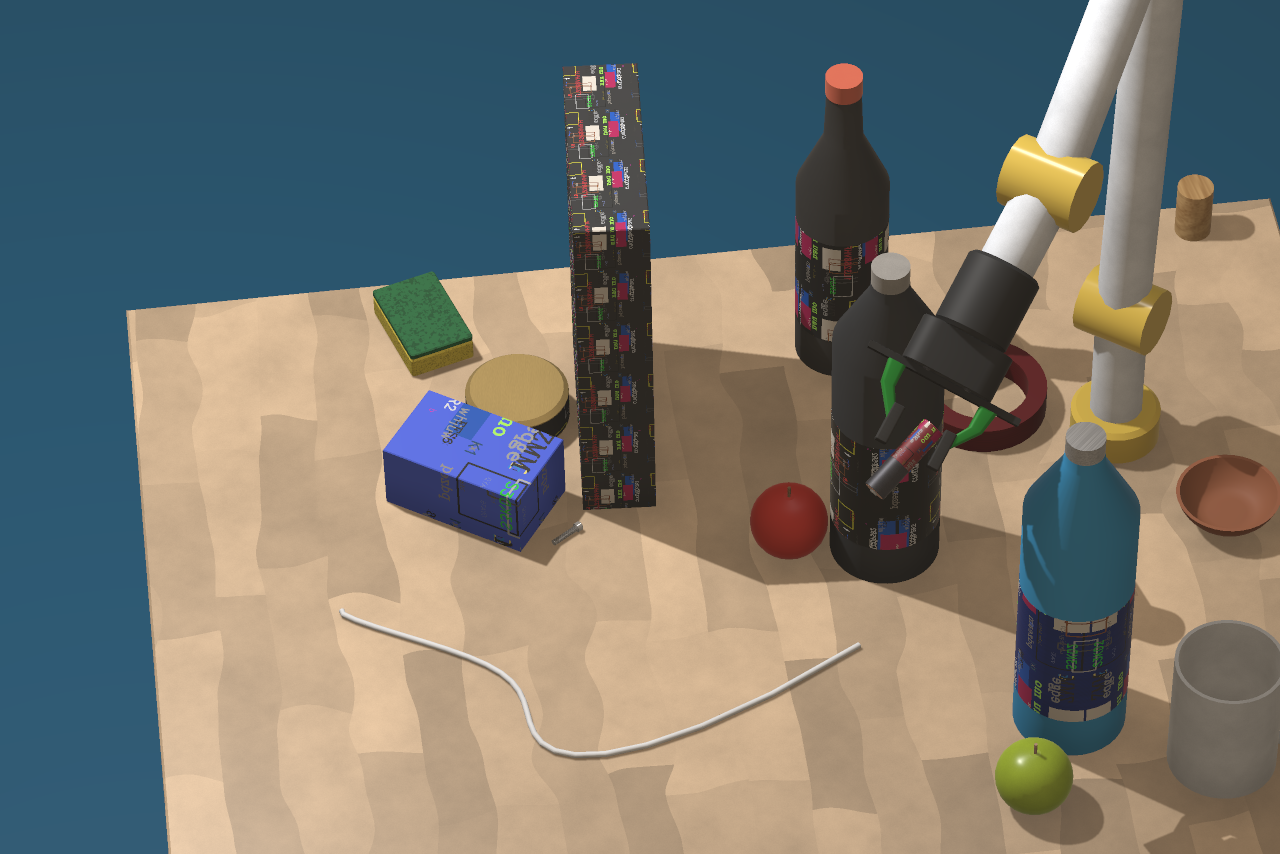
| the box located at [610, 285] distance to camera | 13.5 ft |
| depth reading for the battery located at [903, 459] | 12.8 ft |
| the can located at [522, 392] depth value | 14.2 ft |
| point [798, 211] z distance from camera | 14.1 ft |
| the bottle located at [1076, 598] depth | 13.0 ft |
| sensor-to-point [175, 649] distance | 13.8 ft |
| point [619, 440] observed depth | 13.9 ft |
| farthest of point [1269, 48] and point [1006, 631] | point [1269, 48] |
